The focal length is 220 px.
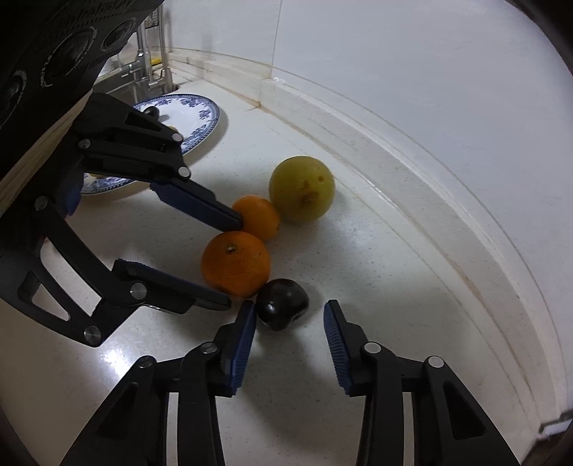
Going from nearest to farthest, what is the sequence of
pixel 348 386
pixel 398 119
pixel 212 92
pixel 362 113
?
1. pixel 348 386
2. pixel 398 119
3. pixel 362 113
4. pixel 212 92

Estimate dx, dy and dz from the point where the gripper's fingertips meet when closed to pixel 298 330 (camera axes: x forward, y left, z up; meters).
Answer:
(0.001, -0.004, -0.016)

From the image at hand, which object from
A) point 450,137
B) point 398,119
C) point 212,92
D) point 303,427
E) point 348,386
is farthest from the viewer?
point 212,92

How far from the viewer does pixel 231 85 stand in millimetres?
284

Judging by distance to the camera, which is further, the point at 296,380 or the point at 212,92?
the point at 212,92

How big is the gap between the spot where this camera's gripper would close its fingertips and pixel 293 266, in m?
0.033

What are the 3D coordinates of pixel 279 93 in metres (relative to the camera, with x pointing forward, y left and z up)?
(0.228, 0.012, 0.191)

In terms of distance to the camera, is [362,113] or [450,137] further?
[362,113]

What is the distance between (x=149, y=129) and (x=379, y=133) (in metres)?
0.191

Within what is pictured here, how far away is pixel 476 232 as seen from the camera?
140 millimetres

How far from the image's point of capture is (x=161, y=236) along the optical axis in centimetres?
14.8

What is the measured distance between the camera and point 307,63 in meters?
0.186

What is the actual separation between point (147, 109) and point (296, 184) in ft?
0.829

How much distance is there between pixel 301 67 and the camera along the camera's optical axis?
0.195 metres

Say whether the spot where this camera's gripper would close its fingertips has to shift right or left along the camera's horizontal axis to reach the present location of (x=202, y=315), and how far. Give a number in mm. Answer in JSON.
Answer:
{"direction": "left", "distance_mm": 56}

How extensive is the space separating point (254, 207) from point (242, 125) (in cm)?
15.9

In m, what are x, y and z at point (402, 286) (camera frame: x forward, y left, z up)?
(0.156, -0.089, -0.032)

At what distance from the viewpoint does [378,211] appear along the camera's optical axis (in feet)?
0.628

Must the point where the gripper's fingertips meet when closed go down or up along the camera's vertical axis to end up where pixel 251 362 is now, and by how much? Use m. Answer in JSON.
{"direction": "down", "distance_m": 0.032}

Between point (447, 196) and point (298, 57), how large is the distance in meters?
0.220

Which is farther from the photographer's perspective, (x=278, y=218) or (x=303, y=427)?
(x=278, y=218)

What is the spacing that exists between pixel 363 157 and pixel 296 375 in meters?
0.197

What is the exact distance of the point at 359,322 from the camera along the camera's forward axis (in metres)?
0.138

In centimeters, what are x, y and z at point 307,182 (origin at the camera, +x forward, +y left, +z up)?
(13.5, -1.1, 4.0)

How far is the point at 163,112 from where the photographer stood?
0.773ft

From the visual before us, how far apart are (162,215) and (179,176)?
7.0 cm

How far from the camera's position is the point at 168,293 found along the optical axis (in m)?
0.085
